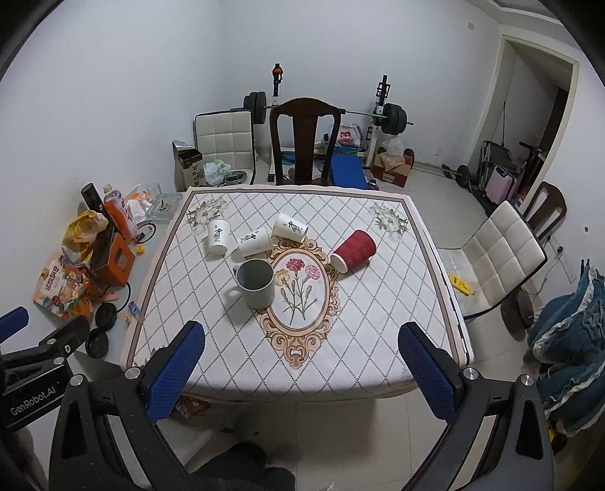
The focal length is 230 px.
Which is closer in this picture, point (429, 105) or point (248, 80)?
point (248, 80)

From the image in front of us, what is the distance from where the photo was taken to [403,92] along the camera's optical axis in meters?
1.844

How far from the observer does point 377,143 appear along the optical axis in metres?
2.173

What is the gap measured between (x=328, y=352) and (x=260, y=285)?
0.727ft

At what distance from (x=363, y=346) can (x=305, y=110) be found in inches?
49.74

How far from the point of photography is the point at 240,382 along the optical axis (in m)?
0.439

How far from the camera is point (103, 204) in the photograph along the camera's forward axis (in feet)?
1.764

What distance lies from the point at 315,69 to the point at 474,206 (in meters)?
2.347

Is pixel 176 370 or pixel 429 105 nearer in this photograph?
pixel 176 370

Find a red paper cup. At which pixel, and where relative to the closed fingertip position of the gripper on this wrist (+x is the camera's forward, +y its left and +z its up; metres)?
(353, 250), offset (0.471, -0.137, 0.052)

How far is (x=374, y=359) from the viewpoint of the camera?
1.591ft

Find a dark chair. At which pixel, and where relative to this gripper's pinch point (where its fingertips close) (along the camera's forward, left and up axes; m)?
[304, 139], offset (1.169, -0.022, 0.752)

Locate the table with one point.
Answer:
(378, 302)

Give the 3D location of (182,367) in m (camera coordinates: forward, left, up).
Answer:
(0.089, 0.055, -0.051)

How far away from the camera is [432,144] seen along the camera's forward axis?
2.338 m

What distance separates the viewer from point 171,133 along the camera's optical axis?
1034mm

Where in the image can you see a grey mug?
(256, 283)

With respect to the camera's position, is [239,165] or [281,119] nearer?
[239,165]

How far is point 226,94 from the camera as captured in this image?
1789 mm

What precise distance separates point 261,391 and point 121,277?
52.1cm

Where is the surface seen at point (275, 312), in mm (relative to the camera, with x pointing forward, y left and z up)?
(553, 61, -134)
